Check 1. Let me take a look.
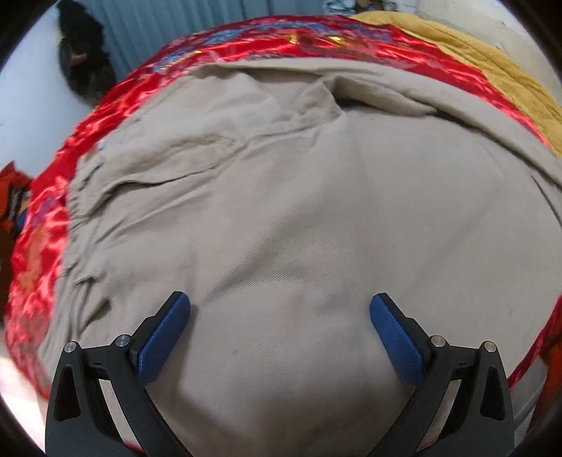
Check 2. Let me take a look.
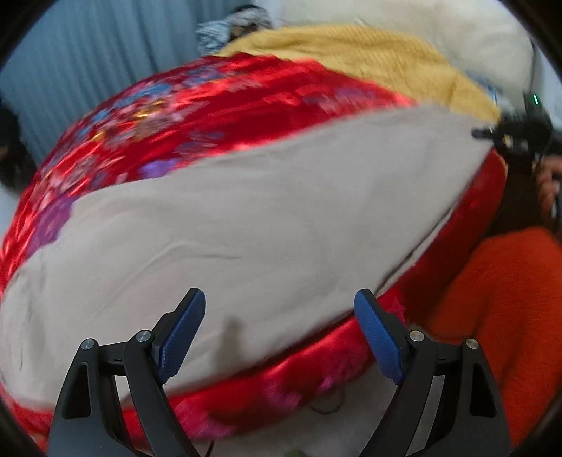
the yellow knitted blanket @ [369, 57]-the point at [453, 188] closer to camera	the point at [453, 188]
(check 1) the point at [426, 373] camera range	4.9 centimeters
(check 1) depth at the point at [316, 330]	8.9 centimeters
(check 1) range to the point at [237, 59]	30.3 centimeters
